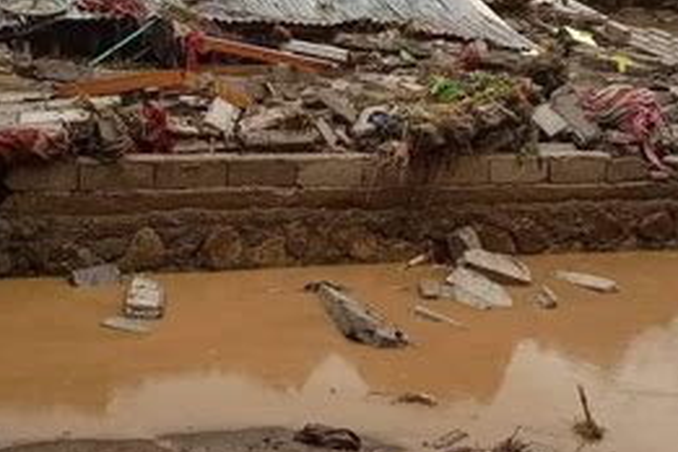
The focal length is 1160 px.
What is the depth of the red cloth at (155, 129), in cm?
796.1
